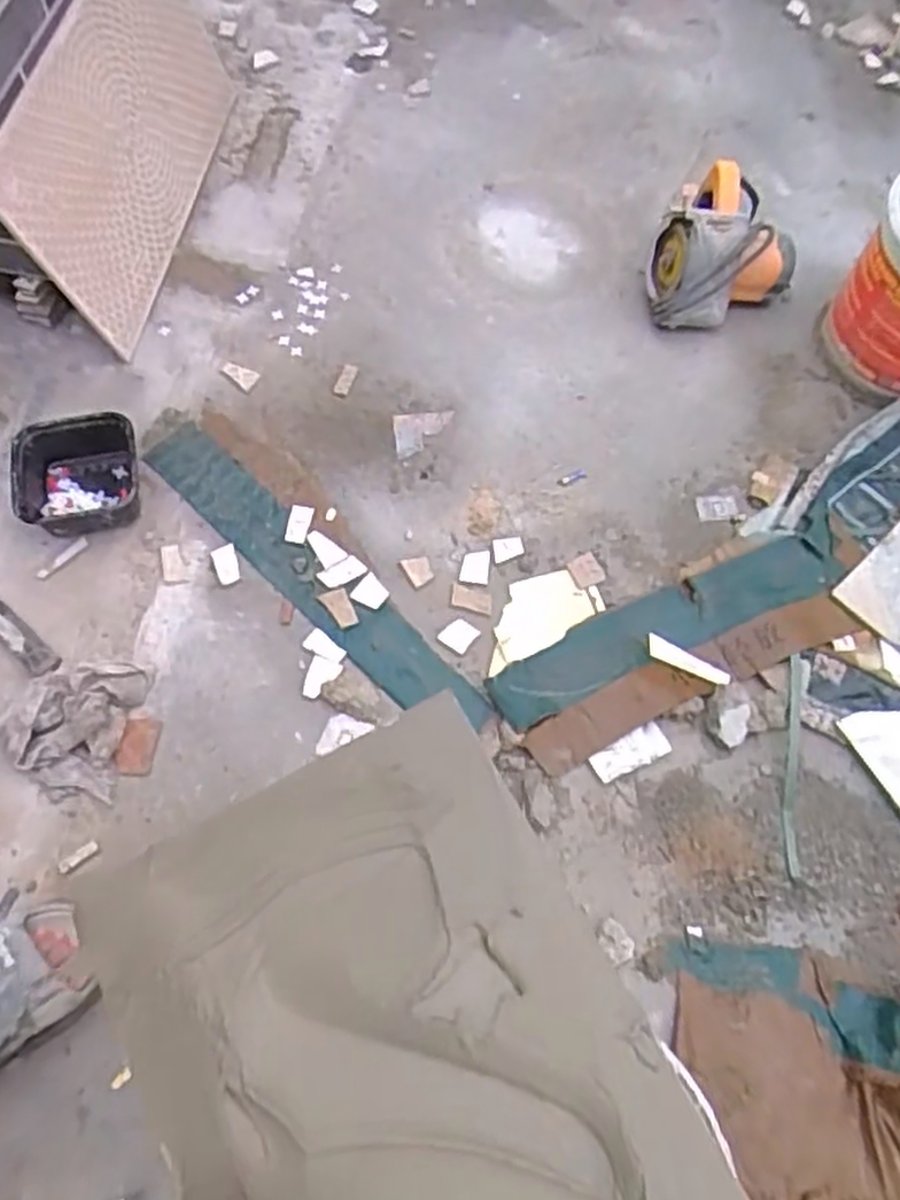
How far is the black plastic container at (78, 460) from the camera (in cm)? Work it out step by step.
Opposite edges: (9, 474), (138, 474)
Actual size ≈ 17.5 cm
Size in pixels = 138 − 9 = 129 px
Focal length ≈ 800 px
Distance = focal length × actual size / size in pixels = 800 × 17.5 / 129 = 108.5 cm
